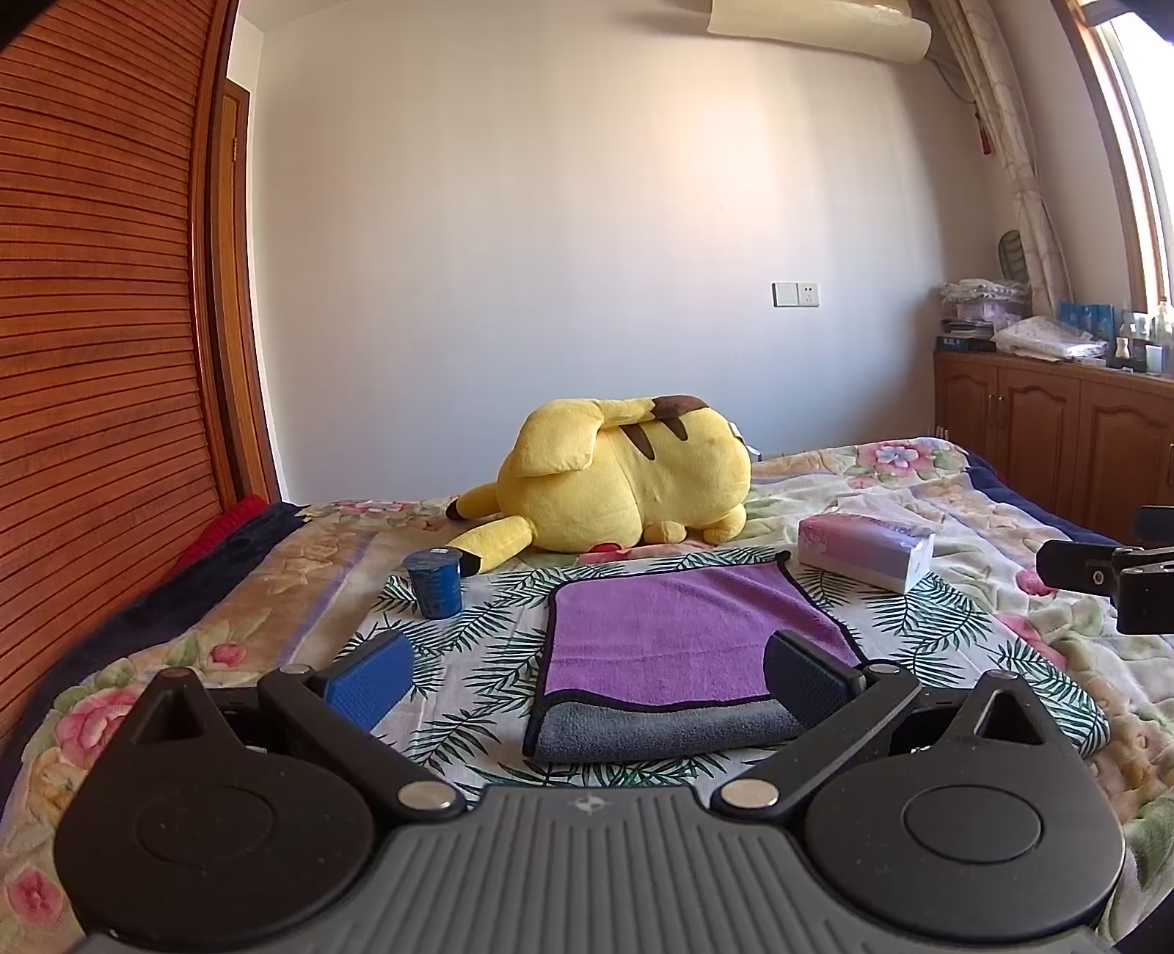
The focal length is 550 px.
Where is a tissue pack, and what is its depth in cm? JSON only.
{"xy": [866, 547], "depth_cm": 55.9}
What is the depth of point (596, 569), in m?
0.686
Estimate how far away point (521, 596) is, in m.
0.620
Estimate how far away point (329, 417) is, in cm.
175.8
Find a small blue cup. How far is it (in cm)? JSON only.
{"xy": [434, 583], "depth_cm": 57.1}
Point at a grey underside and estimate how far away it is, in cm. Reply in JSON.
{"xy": [660, 730], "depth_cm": 35.4}
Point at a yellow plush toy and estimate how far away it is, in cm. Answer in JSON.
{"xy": [624, 484], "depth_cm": 78.3}
